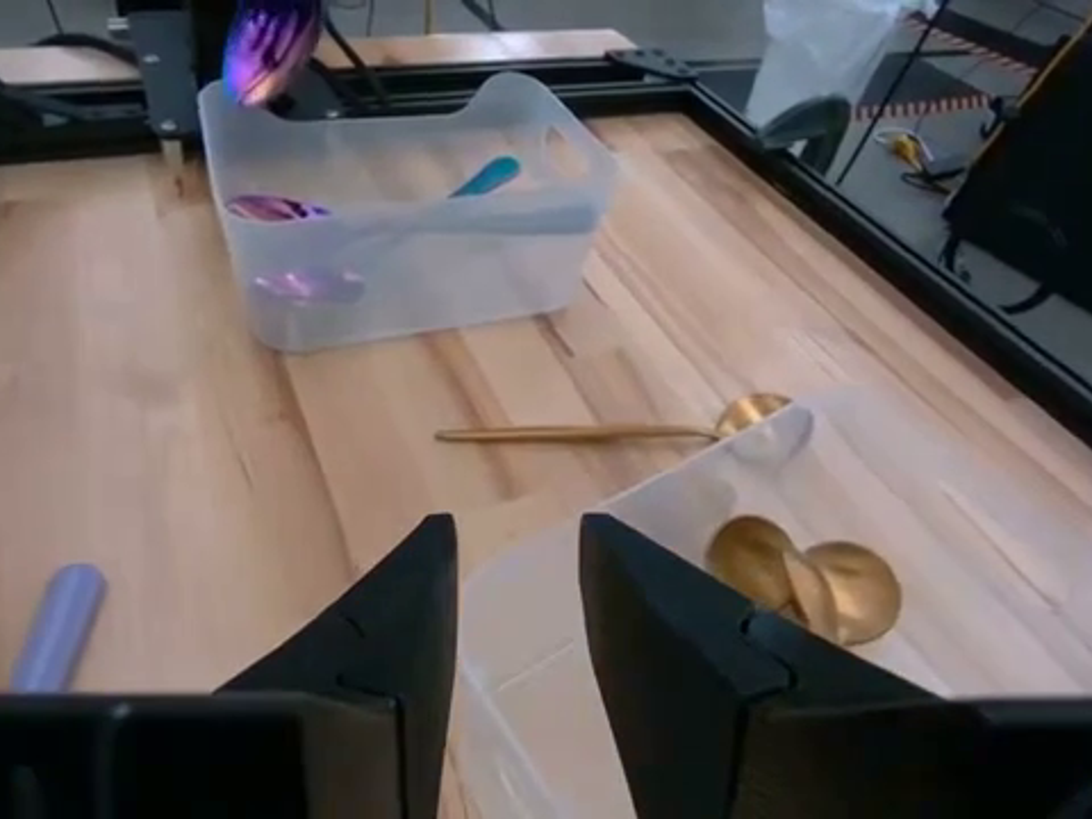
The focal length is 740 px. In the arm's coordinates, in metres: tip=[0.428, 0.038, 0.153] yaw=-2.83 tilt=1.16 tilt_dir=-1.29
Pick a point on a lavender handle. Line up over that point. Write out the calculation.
Lavender handle: at (62, 624)
Where the gripper would land: below the image
Gap right in the image ≈ -0.137 m
Gap up in the image ≈ 0.066 m
Image right, in the arm's axes = (cos(yaw), sin(yaw)) = (cos(-2.83), sin(-2.83)) = (-0.952, -0.307)
Image up, in the arm's axes = (-sin(yaw), cos(yaw)) = (0.307, -0.952)
Move = gap right × image right + gap up × image up = -0.137 × (-0.952, -0.307) + 0.066 × (0.307, -0.952) = (0.151, -0.021) m
Goal = tip + move = (0.428, 0.038) + (0.151, -0.021) = (0.579, 0.017) m
Length of the move = √(0.151² + (-0.021)²) = 0.152 m
Lined up before moving (within 0.02 m)? 0.152 ≥ 0.02, so no
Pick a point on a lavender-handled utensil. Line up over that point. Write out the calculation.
Lavender-handled utensil: at (324, 285)
Where the gripper would land: below the image
Gap right in the image ≈ -0.067 m
Gap up in the image ≈ 0.227 m
Image right, in the arm's axes = (cos(yaw), sin(yaw)) = (cos(-2.83), sin(-2.83)) = (-0.952, -0.307)
Image up, in the arm's axes = (-sin(yaw), cos(yaw)) = (0.307, -0.952)
Move = gap right × image right + gap up × image up = -0.067 × (-0.952, -0.307) + 0.227 × (0.307, -0.952) = (0.133, -0.196) m
Goal = tip + move = (0.428, 0.038) + (0.133, -0.196) = (0.561, -0.158) m
Length of the move = √(0.133² + (-0.196)²) = 0.237 m
Lined up before moving (within 0.02 m)? 0.237 ≥ 0.02, so no
